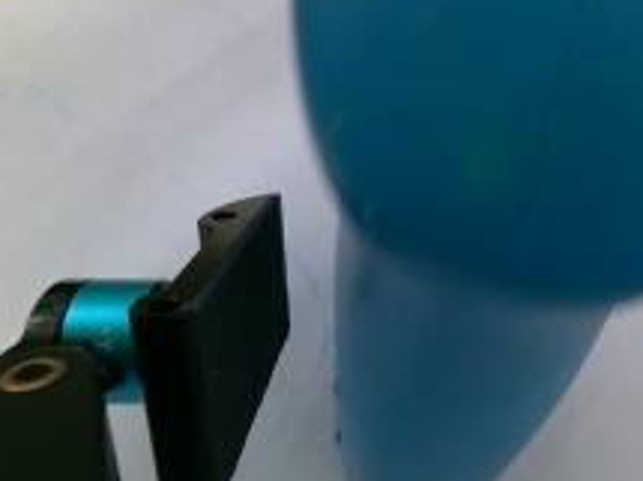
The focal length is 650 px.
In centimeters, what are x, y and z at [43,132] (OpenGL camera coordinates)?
(-9.6, 3.8, -24.3)

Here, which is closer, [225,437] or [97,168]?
[225,437]

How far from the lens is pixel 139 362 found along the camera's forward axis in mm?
79

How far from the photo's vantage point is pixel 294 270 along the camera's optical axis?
0.694 ft

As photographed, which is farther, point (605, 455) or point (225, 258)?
point (605, 455)

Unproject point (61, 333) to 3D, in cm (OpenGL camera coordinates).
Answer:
(-3.1, -1.1, -8.5)

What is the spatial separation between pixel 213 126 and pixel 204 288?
0.17 metres

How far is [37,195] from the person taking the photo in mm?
230

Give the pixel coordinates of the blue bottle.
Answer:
(539, 138)

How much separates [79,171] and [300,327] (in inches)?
3.78

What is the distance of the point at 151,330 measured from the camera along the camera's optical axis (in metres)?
0.08

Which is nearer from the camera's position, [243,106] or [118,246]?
[118,246]

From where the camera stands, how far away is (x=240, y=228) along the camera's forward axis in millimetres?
96

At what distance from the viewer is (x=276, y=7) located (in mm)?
270

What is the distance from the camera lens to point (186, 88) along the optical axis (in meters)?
0.25

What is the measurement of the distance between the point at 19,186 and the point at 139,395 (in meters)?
0.17

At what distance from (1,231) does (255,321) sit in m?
0.16

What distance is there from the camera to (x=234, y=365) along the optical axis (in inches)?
3.48
